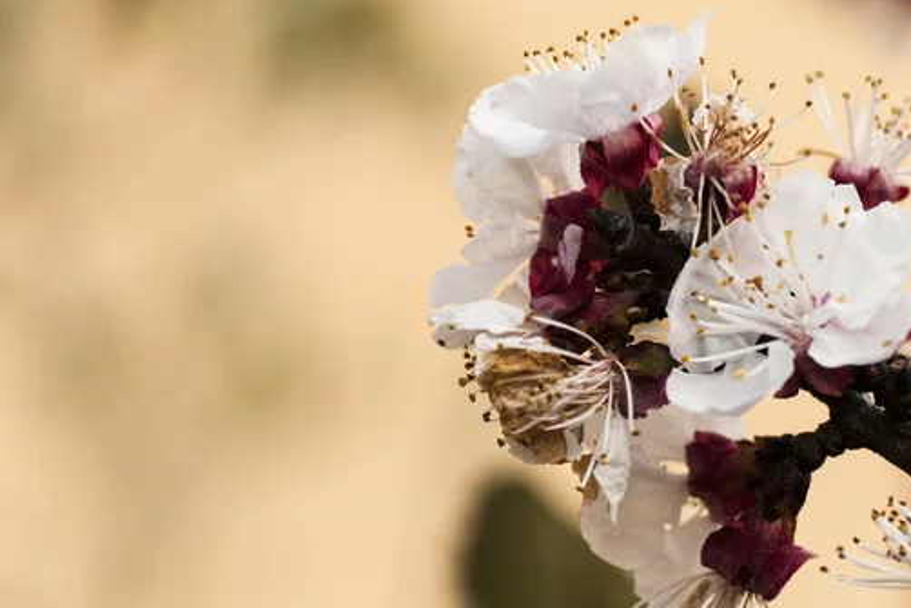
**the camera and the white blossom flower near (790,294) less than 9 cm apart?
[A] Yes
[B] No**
B

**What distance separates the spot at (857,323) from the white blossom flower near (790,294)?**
0.9 cm

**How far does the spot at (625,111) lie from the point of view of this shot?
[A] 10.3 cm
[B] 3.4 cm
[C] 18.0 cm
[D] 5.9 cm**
C

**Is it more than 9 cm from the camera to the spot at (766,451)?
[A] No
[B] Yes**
B

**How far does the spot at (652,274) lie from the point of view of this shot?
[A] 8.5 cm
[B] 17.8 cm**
B

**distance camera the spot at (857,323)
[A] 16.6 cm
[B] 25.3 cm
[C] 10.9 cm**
A

